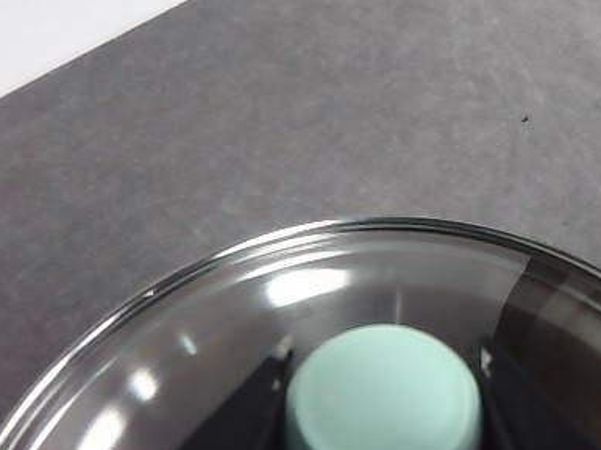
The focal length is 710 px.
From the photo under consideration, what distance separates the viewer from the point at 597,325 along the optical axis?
0.163 meters

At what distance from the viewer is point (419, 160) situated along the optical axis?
0.417 m

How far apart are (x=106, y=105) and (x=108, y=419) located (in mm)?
345

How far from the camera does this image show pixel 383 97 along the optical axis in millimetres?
462

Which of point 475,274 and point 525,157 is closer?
point 475,274

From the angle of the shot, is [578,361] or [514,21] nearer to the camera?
[578,361]

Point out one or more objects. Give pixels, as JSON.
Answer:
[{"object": "glass lid", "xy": [170, 366]}]

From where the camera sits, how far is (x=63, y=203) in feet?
1.376

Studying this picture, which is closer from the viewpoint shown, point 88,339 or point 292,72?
point 88,339

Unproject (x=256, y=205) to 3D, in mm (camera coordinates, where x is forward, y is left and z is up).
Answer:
(404, 24, 11)

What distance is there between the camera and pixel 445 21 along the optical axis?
517 millimetres

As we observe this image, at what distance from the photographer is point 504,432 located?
88mm

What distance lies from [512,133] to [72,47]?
1.026 ft

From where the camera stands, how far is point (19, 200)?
0.425 metres

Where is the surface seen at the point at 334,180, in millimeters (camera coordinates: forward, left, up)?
(412, -20, 26)

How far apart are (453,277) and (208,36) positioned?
0.395 meters

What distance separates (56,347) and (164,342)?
196mm

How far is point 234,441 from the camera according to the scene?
0.297 ft
